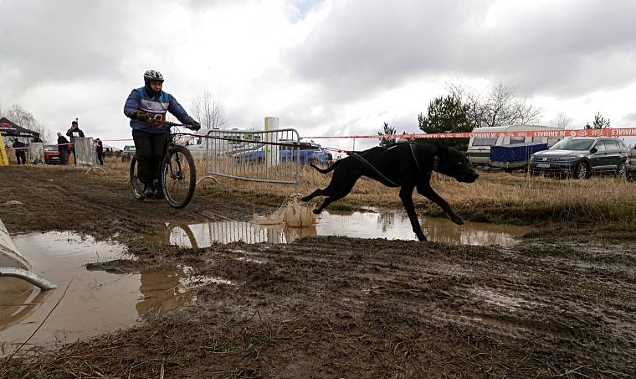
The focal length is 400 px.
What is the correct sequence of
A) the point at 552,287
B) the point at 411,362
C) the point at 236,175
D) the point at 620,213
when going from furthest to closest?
the point at 236,175
the point at 620,213
the point at 552,287
the point at 411,362

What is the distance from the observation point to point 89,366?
1687 millimetres

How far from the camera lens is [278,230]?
523 cm

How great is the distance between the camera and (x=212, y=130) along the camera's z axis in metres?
10.0

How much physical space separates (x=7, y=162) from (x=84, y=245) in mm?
20611

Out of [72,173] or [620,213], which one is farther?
[72,173]

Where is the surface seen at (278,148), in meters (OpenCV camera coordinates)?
(-0.97, -0.99, 9.66)

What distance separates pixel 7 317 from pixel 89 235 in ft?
7.54

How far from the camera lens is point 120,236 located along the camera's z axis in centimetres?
442

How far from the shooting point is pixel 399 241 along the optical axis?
169 inches

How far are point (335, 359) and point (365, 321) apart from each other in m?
0.43

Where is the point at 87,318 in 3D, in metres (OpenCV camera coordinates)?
(-1.31, 0.73, 2.27)

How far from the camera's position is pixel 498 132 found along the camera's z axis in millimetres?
18462

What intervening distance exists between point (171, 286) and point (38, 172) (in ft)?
47.8

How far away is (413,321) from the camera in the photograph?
7.16ft

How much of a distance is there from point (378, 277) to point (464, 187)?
5589 millimetres

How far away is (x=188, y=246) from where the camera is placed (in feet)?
13.5

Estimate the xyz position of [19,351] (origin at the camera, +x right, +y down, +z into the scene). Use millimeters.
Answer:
(-1407, 763, 1888)

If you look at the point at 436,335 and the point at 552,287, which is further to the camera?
the point at 552,287

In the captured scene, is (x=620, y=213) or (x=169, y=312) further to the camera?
(x=620, y=213)

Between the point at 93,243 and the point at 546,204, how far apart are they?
5974mm

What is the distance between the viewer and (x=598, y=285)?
9.30ft

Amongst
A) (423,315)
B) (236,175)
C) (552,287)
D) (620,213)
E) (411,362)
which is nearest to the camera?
(411,362)
